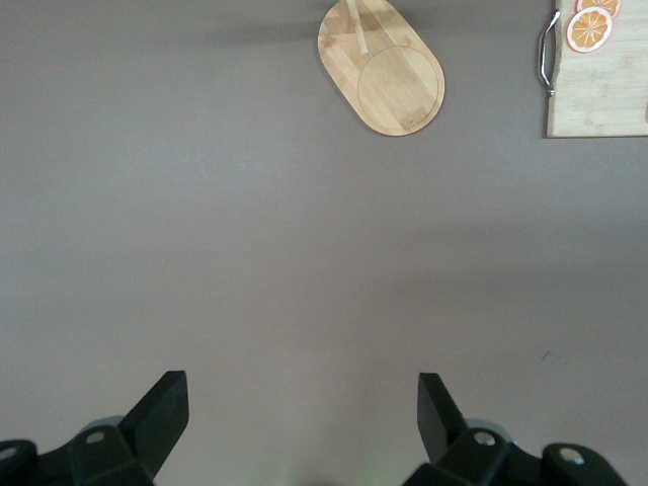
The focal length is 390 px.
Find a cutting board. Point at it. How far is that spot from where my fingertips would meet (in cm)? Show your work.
Where the fingertips would meet: at (302, 395), depth ≈ 16.4 cm
Cutting board: at (392, 85), depth ≈ 58.6 cm
Forward = object depth - fingertip depth = 58.6 - 16.4 = 42.2 cm
Right of the fingertips ≈ 10.8 cm
Down from the fingertips ≈ -30.5 cm
Total distance = √(forward² + right² + down²) = √(42.2² + 10.8² + (-30.5)²) = 53.2 cm
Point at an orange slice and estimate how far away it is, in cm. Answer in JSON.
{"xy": [590, 25], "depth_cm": 55.1}
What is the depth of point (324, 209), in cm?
62.8
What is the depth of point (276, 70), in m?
0.598
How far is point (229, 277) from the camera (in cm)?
65.2
